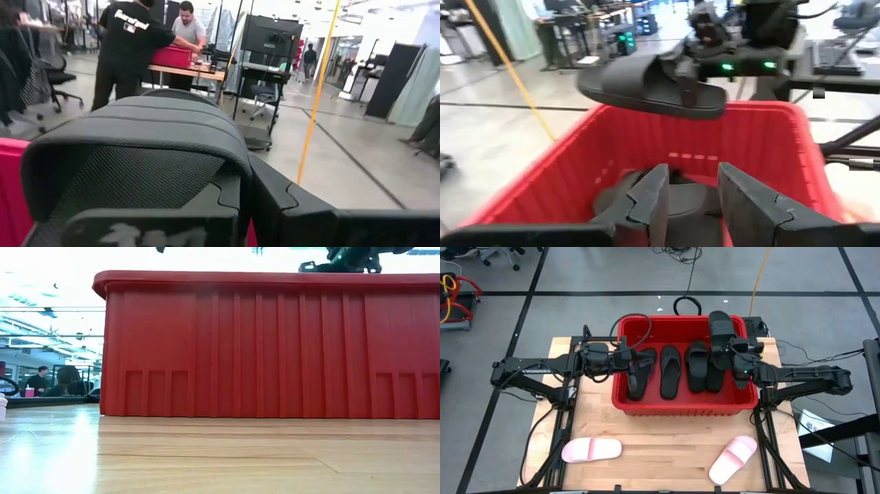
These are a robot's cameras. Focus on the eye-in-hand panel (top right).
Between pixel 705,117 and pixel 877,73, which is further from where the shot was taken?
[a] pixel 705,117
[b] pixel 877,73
b
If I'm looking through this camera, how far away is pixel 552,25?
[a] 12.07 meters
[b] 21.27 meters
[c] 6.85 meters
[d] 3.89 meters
d
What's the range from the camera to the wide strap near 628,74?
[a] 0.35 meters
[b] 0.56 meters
a
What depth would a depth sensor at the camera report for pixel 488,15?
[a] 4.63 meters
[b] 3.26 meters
a
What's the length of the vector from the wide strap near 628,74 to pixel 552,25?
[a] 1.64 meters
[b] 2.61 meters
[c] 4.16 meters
c
